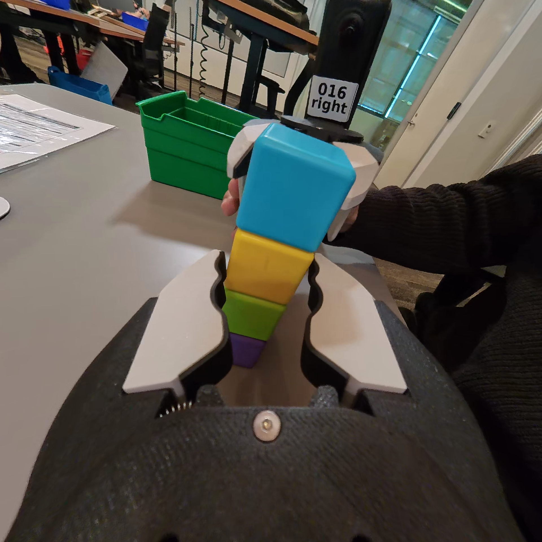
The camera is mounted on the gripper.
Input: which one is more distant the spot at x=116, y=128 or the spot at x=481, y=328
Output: The spot at x=116, y=128.
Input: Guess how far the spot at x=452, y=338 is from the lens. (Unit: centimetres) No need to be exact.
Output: 31 cm.
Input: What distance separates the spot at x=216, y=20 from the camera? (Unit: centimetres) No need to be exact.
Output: 154 cm.
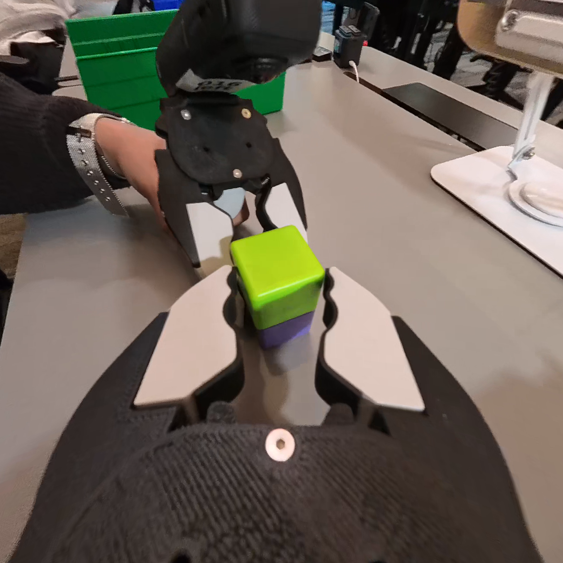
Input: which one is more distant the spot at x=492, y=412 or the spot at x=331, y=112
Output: The spot at x=331, y=112.
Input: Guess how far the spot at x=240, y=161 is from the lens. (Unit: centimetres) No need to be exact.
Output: 16 cm.
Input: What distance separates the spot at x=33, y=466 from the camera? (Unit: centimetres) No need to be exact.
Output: 14 cm.
